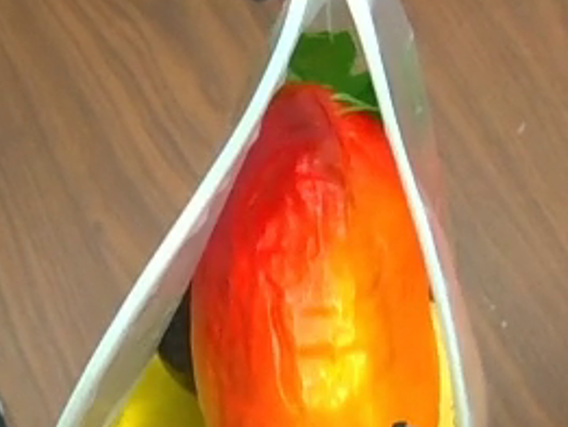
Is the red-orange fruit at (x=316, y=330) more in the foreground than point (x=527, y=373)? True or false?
true

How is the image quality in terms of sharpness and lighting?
Slightly soft, with bright glare

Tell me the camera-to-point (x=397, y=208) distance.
around 17.8 cm

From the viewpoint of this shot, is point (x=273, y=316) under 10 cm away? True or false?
false

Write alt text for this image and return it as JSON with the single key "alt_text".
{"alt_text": "View into an open, white-edged bag on a wood-grain surface, with a glossy red and orange fruit-like item inside and green, yellow and dark items around it."}

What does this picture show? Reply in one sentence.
An open bag with white edges sits on a brown wood-grain surface, holding a large shiny red-orange fruit-like object along with something green, something yellow and something dark.

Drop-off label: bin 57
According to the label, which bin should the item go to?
Bin 57

